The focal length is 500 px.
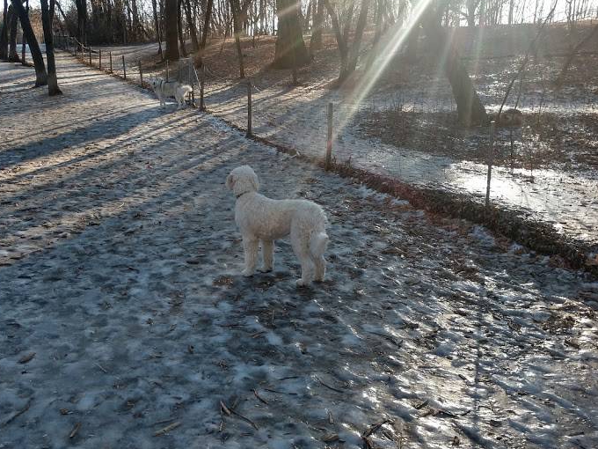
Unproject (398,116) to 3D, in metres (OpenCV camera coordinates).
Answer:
(3.43, -3.67, 17.25)

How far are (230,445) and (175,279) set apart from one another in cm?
277

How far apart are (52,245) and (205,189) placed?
3.34 metres

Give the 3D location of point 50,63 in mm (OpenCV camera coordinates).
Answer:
(-10762, -6945, 22340)

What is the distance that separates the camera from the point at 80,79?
1178 inches

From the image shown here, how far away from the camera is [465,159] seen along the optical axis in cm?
1196

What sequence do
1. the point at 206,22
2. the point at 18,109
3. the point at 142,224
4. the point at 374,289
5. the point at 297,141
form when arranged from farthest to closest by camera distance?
the point at 206,22 → the point at 18,109 → the point at 297,141 → the point at 142,224 → the point at 374,289

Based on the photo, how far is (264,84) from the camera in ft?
90.9

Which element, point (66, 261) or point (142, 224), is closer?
point (66, 261)

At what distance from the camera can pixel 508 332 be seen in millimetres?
4845

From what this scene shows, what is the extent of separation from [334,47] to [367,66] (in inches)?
377

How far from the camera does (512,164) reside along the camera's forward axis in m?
11.2

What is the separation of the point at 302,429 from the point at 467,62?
1015 inches

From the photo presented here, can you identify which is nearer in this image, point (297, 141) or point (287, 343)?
point (287, 343)

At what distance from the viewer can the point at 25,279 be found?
554 cm

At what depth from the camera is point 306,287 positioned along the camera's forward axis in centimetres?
565

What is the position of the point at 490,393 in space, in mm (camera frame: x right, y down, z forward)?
(1517, 1335, 3913)

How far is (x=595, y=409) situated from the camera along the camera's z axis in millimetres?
3725

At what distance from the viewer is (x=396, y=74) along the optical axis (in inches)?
1009

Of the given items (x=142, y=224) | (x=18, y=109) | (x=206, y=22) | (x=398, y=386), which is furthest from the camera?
(x=206, y=22)

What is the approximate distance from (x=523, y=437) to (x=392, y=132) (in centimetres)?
1250

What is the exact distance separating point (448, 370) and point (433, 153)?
9.18m

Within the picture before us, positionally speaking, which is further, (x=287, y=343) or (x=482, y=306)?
(x=482, y=306)
